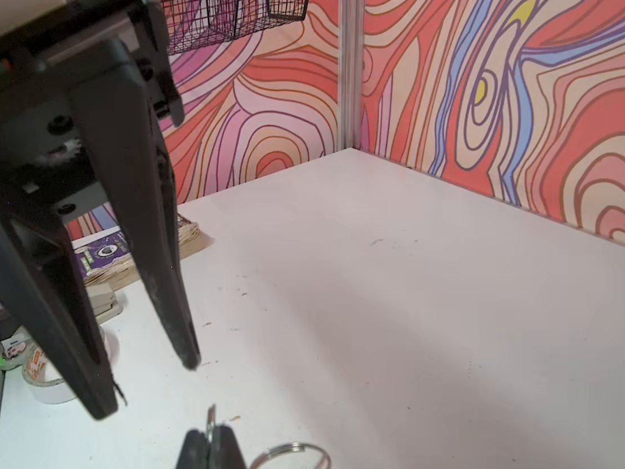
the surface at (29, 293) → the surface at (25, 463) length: 31 centimetres
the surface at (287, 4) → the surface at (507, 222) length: 45 centimetres
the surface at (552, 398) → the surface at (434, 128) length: 49 centimetres
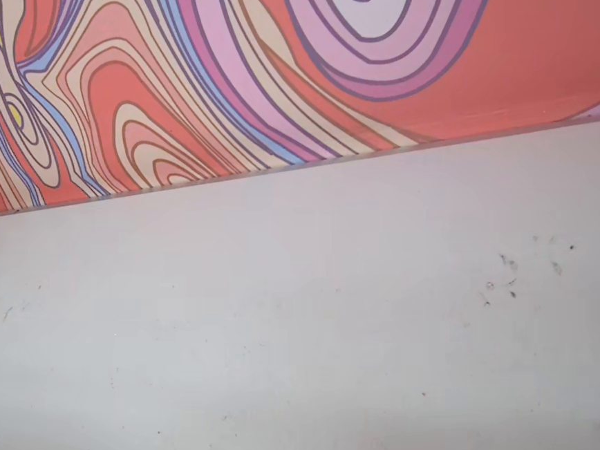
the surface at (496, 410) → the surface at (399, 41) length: 35 centimetres
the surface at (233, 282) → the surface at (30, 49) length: 40 centimetres
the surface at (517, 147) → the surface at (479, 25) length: 11 centimetres
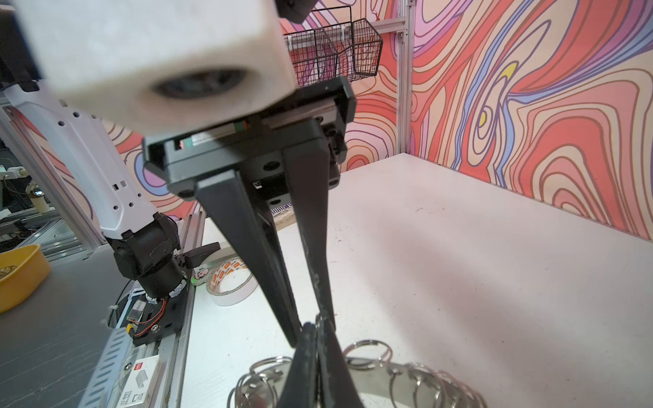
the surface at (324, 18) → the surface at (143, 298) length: 74 centimetres
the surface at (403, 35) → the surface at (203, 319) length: 86 centimetres
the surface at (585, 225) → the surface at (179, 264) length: 78 centimetres
